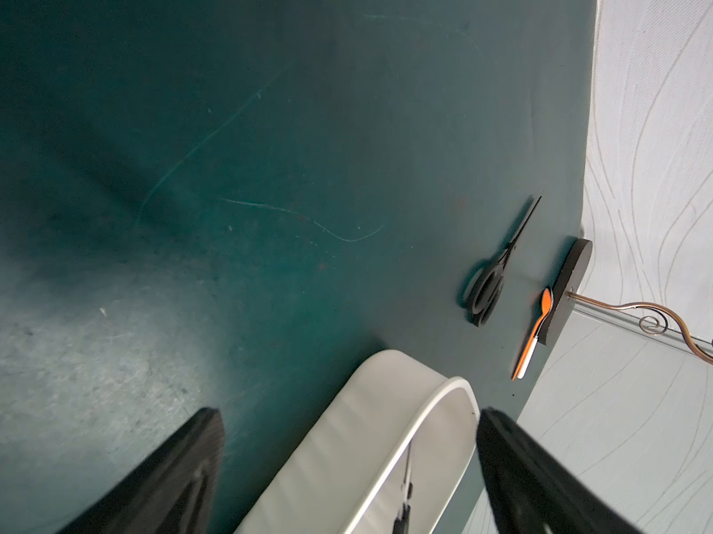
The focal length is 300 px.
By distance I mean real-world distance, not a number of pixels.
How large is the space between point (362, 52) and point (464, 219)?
0.17 m

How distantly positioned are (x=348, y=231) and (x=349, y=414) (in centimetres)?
11.7

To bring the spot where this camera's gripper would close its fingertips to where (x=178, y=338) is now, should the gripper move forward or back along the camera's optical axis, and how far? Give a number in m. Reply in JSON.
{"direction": "forward", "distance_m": 0.038}

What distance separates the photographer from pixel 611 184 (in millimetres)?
520

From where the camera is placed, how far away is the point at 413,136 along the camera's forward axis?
19.8 cm

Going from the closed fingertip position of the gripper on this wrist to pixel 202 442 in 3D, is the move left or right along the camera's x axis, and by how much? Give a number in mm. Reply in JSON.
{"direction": "left", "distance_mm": 42}

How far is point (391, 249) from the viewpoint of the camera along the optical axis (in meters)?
0.22

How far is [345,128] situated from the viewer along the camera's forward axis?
0.524ft

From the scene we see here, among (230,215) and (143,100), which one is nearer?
(143,100)

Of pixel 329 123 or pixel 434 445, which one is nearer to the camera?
pixel 329 123

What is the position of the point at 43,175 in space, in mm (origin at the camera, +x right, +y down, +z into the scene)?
(-98, -27, 91)

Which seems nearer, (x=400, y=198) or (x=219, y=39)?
(x=219, y=39)

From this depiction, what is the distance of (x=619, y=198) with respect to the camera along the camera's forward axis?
532 millimetres

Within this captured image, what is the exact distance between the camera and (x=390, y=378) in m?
0.21

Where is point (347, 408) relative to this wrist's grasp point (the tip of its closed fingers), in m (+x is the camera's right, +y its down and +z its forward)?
(-0.005, 0.044, 0.113)

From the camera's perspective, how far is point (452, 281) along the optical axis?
0.30m

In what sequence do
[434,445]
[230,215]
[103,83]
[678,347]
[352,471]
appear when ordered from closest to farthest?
1. [103,83]
2. [230,215]
3. [352,471]
4. [434,445]
5. [678,347]

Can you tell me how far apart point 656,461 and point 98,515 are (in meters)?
0.98

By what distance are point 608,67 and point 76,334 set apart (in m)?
0.58

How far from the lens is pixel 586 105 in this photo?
1.347 ft

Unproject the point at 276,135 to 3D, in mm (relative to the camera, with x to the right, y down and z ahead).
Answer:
(-37, -57, 136)

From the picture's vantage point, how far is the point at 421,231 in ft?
0.78

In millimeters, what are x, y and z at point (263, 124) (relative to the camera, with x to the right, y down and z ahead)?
(-41, -59, 131)

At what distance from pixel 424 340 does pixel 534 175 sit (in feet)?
0.77

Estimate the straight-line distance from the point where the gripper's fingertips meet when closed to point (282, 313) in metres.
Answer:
0.09

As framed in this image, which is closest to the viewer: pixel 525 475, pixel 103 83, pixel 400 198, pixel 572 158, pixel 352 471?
pixel 525 475

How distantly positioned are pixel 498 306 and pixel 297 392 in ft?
1.04
